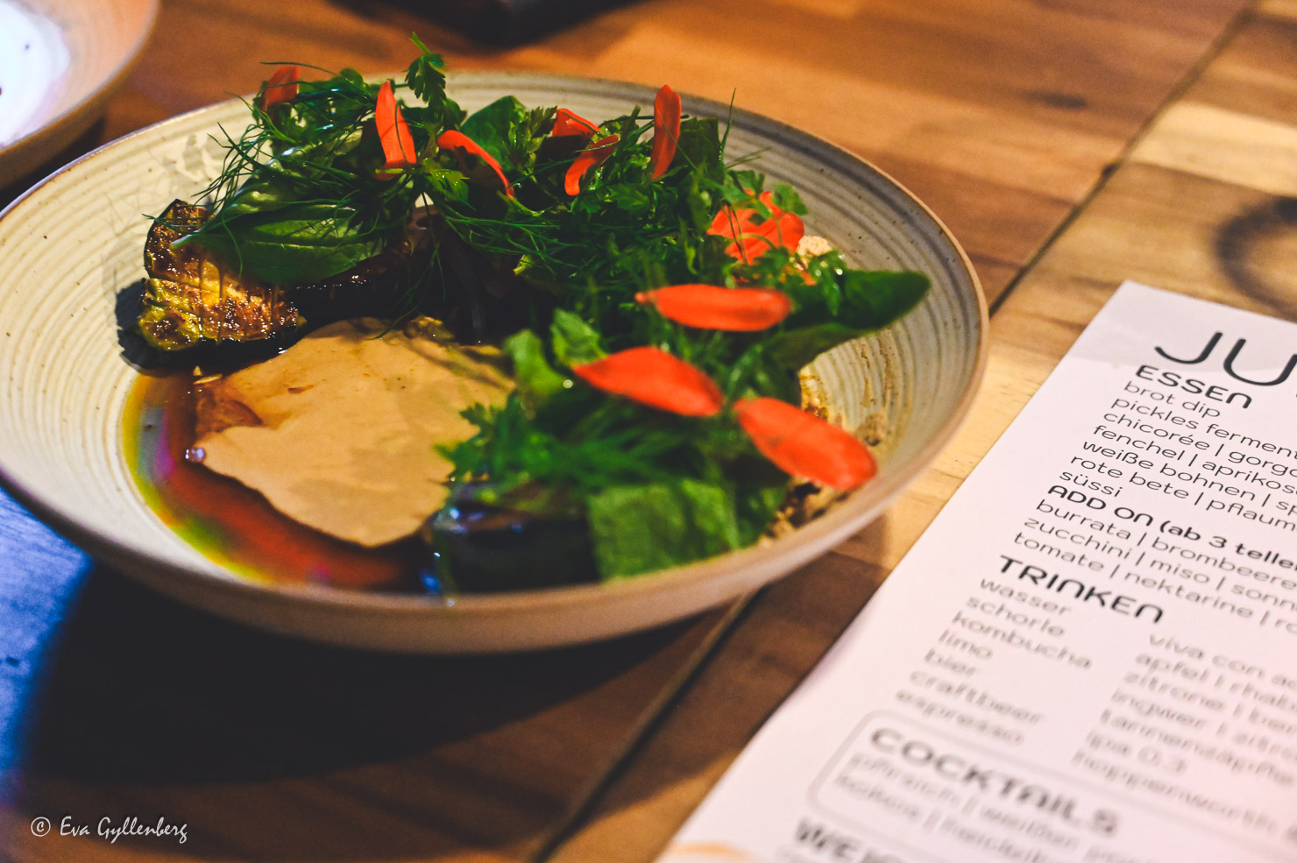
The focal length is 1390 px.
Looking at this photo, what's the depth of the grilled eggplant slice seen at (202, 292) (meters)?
0.345 m
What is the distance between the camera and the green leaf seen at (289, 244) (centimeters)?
34.9 cm
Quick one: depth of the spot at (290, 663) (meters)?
0.275 m
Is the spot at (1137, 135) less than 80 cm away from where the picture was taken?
Yes
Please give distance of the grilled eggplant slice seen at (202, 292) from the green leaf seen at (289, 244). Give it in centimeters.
2.4 cm
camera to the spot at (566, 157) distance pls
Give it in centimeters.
34.5 cm
